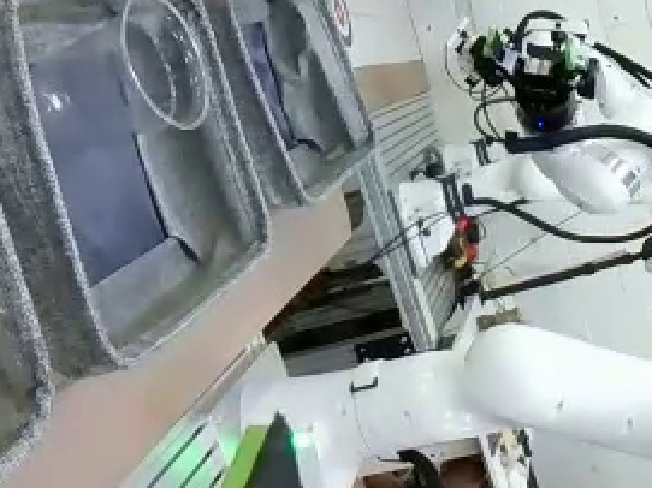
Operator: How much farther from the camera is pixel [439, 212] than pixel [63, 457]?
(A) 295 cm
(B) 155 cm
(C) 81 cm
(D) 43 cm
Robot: (B) 155 cm
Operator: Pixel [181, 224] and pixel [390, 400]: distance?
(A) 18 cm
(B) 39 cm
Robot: (B) 39 cm
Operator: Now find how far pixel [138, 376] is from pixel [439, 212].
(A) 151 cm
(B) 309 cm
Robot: (A) 151 cm
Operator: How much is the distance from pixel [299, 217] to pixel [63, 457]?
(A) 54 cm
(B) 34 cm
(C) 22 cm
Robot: (A) 54 cm
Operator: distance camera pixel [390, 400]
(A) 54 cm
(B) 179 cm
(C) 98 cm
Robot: (C) 98 cm
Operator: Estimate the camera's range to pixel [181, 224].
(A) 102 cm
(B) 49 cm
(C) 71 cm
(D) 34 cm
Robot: (C) 71 cm
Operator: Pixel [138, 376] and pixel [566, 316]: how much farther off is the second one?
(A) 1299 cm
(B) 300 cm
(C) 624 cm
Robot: (B) 300 cm
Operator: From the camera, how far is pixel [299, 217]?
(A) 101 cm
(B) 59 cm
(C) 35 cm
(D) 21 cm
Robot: (A) 101 cm
